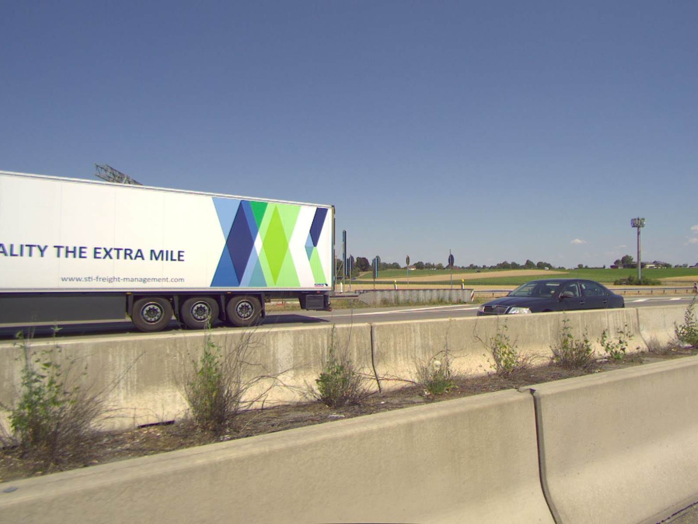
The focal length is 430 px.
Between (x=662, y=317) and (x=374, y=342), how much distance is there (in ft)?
23.1

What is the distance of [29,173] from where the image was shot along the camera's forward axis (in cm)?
1131

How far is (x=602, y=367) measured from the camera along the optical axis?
629 cm

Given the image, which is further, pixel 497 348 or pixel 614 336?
pixel 614 336

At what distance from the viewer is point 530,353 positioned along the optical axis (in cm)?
651

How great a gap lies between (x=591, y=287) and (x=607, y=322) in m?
3.61

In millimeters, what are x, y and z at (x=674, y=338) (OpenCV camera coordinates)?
(6590, 1486, 8356)

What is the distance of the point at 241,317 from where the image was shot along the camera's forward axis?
52.0 ft

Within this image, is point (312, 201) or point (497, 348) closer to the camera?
point (497, 348)

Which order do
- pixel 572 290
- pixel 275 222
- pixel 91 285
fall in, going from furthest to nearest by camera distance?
1. pixel 275 222
2. pixel 91 285
3. pixel 572 290

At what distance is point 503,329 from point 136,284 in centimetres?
1020

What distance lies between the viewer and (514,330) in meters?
6.43

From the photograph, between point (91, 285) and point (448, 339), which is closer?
point (448, 339)

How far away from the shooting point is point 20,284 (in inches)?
438

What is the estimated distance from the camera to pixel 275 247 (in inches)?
560

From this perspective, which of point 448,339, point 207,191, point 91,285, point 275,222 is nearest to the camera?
point 448,339

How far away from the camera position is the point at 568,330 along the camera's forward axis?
6.58 metres

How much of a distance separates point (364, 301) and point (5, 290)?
16.1 meters

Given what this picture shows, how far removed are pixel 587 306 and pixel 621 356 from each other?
0.94 meters

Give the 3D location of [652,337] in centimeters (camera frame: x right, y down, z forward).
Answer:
(585, 140, 797)

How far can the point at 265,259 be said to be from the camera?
1406cm

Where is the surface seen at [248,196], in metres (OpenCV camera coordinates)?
(-3.18, -2.01, 13.92)

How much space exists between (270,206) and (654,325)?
1091 cm
